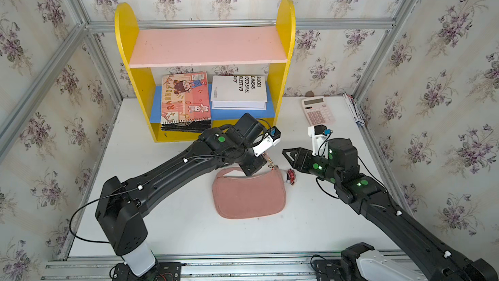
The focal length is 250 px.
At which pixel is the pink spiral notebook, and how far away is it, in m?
(185, 98), 1.021 m
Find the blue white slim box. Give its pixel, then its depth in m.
(353, 106), 1.200 m
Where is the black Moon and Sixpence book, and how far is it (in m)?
(177, 126), 1.082 m
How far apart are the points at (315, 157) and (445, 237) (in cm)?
51.6
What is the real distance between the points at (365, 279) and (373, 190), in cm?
24.8
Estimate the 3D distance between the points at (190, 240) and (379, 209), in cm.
67.5
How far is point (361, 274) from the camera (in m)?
0.633
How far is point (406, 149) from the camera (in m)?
0.957
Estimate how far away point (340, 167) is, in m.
0.618
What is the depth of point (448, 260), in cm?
42.2
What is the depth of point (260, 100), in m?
0.974
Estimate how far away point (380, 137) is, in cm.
111.4
